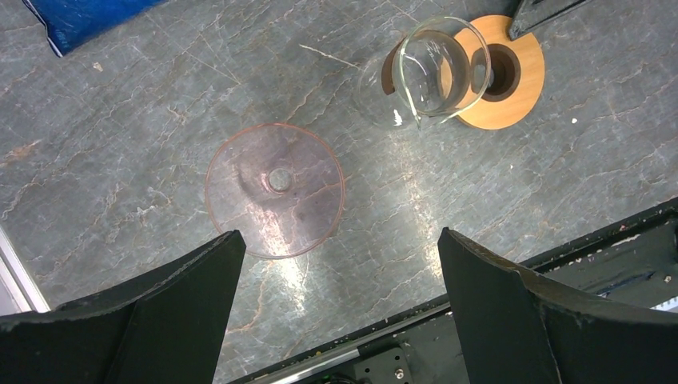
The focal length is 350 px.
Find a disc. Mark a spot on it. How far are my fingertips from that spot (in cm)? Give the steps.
Where the fingertips would meet: pixel (340, 236), depth: about 14.9 cm
Disc: pixel (274, 184), depth: about 38.3 cm
Forward = object depth - fingertip depth = 38.3 - 14.9 = 23.4 cm
Right of the fingertips: about -7.6 cm
Down from the fingertips: about -2.8 cm
Distance = sqrt(forward^2 + right^2 + down^2) = sqrt(23.4^2 + (-7.6)^2 + (-2.8)^2) = 24.8 cm
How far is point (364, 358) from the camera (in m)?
0.425
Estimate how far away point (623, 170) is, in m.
0.447
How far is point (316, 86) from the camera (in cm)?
37.3
